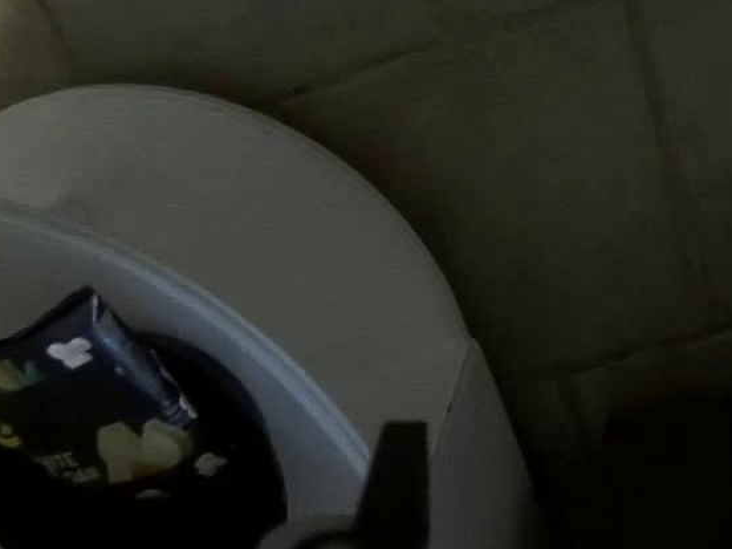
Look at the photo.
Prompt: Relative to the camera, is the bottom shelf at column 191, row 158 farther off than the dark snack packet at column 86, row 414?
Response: yes

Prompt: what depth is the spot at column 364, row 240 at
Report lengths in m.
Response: About 0.819 m from the camera.

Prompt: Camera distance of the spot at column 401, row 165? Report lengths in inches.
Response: Roughly 34.8 in.

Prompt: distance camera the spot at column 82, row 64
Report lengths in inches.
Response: About 36.4 in from the camera.

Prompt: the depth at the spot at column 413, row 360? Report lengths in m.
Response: The depth is 0.833 m.

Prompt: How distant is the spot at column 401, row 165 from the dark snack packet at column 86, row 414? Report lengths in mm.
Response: I'd say 407 mm.

